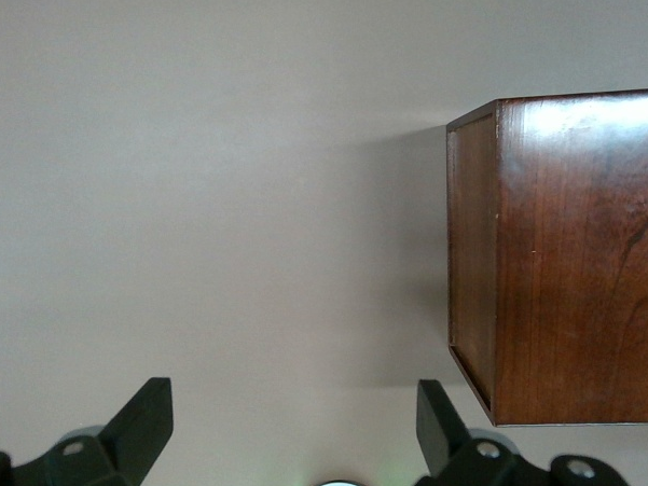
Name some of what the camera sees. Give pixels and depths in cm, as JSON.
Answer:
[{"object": "dark wooden box", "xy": [560, 255], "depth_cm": 42.0}]

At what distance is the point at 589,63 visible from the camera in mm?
585

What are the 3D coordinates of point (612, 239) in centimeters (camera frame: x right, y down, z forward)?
(28.8, -0.3, 41.5)

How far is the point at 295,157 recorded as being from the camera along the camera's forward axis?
63.0 cm

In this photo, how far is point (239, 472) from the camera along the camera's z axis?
0.72m

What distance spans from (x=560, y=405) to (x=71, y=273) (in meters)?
0.72

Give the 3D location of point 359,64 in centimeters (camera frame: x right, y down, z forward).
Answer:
(5.1, -25.9, 60.3)

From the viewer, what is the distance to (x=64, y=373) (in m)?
0.71

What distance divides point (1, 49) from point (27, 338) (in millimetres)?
464

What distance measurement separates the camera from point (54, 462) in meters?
0.10

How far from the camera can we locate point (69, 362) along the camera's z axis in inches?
27.66

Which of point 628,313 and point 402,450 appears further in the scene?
point 402,450

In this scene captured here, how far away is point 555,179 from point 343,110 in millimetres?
315

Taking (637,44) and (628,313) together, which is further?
(637,44)

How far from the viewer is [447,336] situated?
2.147 ft

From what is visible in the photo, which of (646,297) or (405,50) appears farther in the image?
(405,50)

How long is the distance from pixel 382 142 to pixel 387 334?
0.975 ft

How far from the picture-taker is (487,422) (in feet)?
2.22
